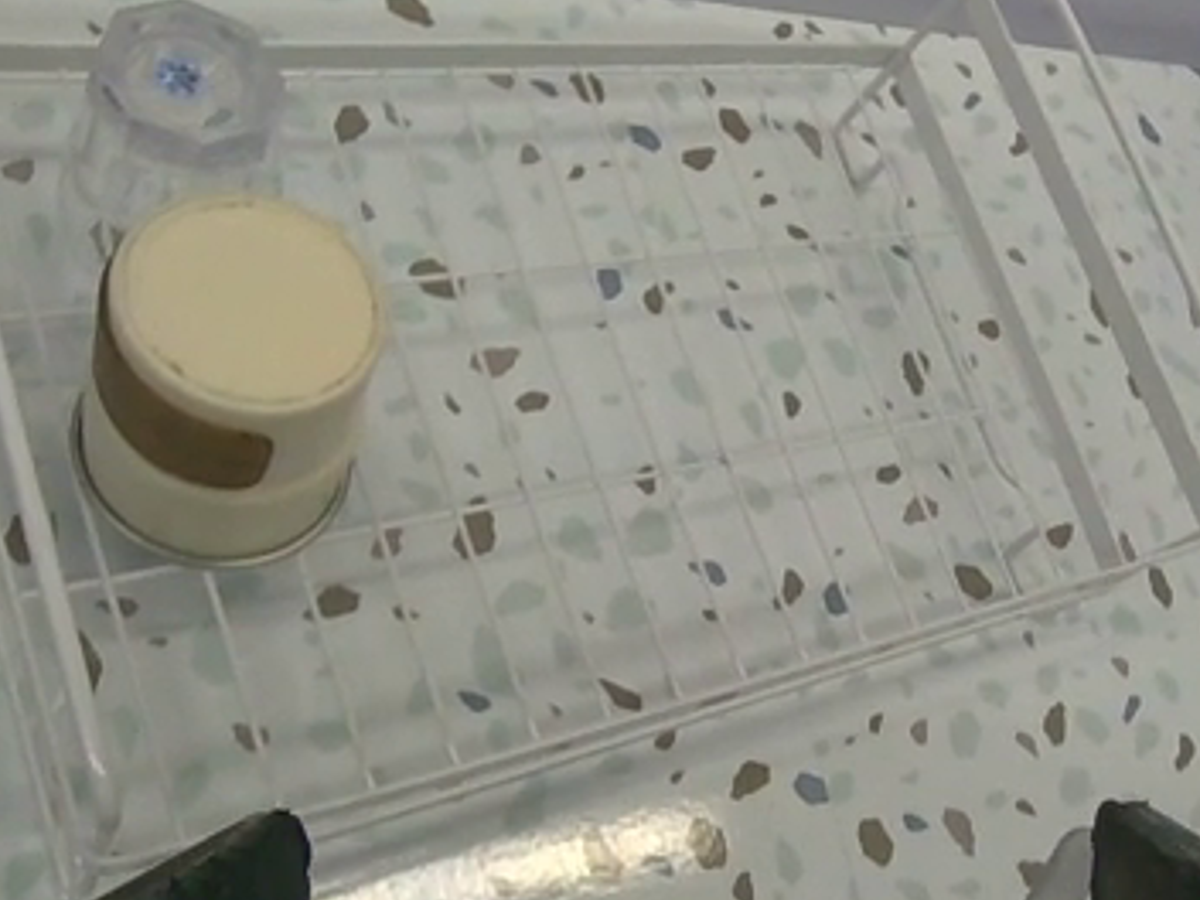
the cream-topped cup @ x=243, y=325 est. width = 6 cm
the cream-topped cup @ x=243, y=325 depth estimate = 32 cm
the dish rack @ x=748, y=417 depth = 55 cm
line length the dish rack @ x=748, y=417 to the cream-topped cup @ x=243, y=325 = 26 cm
